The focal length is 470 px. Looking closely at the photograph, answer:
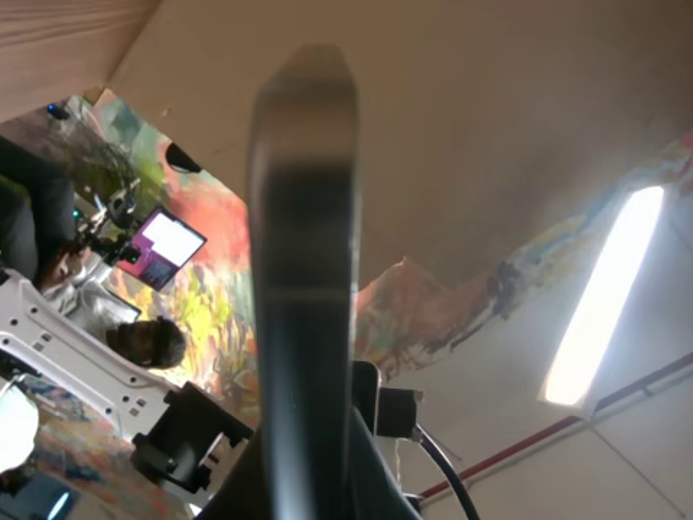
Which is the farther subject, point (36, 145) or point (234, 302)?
point (234, 302)

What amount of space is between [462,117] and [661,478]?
2562 mm

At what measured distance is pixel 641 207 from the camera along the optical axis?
206.8 centimetres

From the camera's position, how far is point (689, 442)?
2417 millimetres

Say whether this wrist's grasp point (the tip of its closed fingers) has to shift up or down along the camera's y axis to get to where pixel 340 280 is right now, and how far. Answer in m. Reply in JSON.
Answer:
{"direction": "up", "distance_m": 0.032}

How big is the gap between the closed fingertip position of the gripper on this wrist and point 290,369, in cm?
4.6

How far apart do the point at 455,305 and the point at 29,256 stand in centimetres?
251.2

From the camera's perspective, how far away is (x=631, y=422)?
2.558m

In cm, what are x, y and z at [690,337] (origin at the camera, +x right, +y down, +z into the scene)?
(177.3, 40.0, 252.0)

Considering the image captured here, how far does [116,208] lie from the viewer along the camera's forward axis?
204.0 centimetres

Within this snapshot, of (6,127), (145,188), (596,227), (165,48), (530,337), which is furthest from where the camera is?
(530,337)

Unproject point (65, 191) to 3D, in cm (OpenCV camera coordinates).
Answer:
(-100.6, -24.6, 160.2)

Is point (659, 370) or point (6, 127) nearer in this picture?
point (6, 127)

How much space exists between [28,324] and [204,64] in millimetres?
557

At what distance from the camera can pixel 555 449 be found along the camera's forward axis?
2756 millimetres

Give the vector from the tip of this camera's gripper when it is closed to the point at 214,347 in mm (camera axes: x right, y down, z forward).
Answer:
(-889, 557, 3017)

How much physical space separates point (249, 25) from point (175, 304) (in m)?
2.435

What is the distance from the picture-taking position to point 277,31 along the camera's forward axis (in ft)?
2.466

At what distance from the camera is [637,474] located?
2508 millimetres

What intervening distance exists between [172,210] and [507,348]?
2228mm

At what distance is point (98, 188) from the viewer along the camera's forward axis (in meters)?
2.087

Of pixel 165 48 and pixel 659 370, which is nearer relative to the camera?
pixel 165 48

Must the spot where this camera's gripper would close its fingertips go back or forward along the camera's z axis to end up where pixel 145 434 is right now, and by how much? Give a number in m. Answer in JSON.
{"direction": "forward", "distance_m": 0.331}

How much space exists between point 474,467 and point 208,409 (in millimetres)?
3016

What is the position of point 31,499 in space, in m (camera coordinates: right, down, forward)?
(-2.328, 1.766, 3.261)

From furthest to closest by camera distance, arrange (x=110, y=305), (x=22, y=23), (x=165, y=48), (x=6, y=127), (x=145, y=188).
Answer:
1. (x=145, y=188)
2. (x=6, y=127)
3. (x=110, y=305)
4. (x=165, y=48)
5. (x=22, y=23)

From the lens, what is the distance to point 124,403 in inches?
16.60
